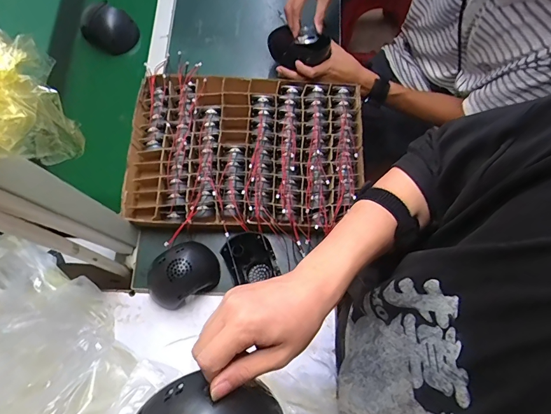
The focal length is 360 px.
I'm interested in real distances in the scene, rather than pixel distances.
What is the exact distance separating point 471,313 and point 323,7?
27.03 inches

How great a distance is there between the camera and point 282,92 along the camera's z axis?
756 millimetres

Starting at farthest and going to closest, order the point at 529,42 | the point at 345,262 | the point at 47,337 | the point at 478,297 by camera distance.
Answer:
the point at 529,42 → the point at 47,337 → the point at 345,262 → the point at 478,297

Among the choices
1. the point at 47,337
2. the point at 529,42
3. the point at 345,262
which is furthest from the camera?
the point at 529,42

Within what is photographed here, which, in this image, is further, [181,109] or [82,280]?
[181,109]

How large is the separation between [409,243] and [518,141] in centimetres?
14.1

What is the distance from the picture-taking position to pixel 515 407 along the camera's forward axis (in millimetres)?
232

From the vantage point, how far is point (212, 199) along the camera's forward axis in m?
0.681

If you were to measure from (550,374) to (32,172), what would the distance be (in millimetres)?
485

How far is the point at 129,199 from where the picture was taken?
68.1 cm

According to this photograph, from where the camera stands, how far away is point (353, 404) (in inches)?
15.68

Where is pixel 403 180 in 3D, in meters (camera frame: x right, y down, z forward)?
(0.137, -0.028, 0.387)

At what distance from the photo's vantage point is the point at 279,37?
76.0cm

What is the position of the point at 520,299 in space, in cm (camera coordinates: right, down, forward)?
(15.5, 5.8, 22.9)

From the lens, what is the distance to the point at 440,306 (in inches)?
11.91

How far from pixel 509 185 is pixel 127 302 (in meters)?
0.634

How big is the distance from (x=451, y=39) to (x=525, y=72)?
214mm

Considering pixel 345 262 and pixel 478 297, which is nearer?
pixel 478 297

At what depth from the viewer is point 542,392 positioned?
213 millimetres

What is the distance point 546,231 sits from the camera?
0.222 meters

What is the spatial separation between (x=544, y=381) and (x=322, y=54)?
0.690 m

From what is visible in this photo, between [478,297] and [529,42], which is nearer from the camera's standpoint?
[478,297]

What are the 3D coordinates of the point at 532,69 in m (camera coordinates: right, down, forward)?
(0.443, -0.236, 0.623)
